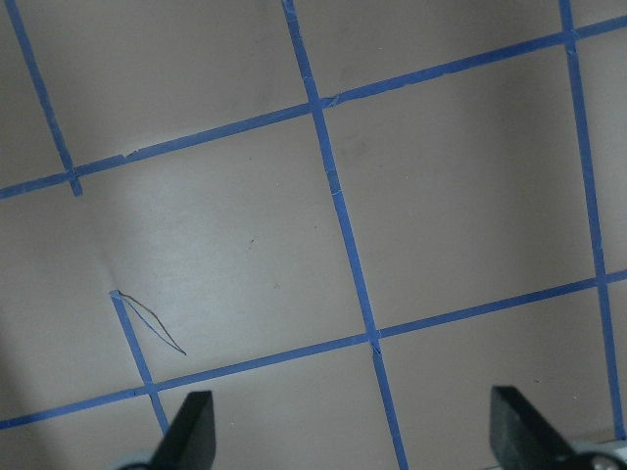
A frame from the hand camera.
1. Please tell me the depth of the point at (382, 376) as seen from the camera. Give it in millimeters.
About 487mm from the camera.
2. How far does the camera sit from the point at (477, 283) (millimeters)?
Roughly 463mm from the viewpoint.
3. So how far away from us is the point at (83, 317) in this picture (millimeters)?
Somewhere near 475mm.
